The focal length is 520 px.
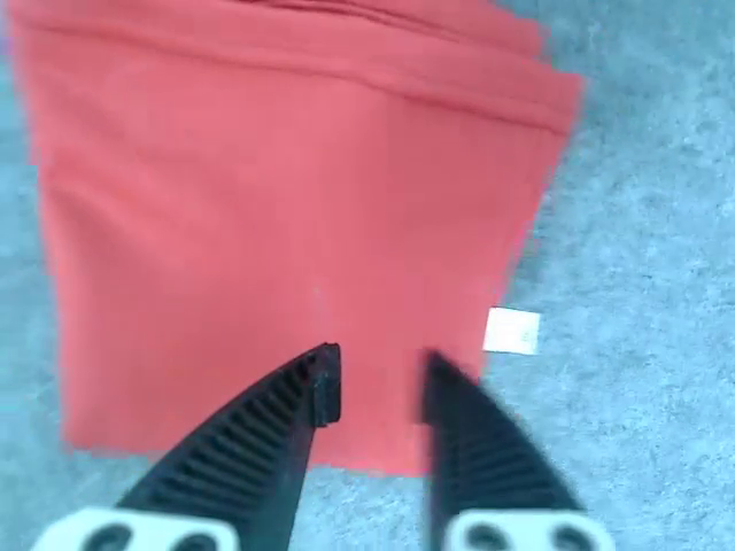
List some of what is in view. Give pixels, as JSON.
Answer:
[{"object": "small white label", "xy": [511, 331]}]

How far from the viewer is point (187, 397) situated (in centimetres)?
19.8

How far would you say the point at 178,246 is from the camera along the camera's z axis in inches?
7.10

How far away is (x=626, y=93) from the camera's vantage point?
0.587 ft

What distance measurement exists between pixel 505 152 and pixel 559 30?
0.04 metres

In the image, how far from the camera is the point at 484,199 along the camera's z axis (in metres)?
0.18

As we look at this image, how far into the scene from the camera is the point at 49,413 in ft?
0.64

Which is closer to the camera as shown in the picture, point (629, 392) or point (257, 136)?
point (257, 136)

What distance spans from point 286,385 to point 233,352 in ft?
0.28

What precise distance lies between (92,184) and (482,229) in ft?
0.44

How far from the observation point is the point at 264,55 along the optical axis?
0.17 meters

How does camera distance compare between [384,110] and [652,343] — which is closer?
[384,110]

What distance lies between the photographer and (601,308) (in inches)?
8.00

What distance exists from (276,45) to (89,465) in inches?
6.78

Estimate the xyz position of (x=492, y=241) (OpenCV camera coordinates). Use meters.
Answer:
(0.042, -0.013, 0.191)

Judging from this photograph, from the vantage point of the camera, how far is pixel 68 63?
161 millimetres

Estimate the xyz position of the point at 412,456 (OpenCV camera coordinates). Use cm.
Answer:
(1.4, 7.5, 21.6)

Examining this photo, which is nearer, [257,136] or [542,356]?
[257,136]
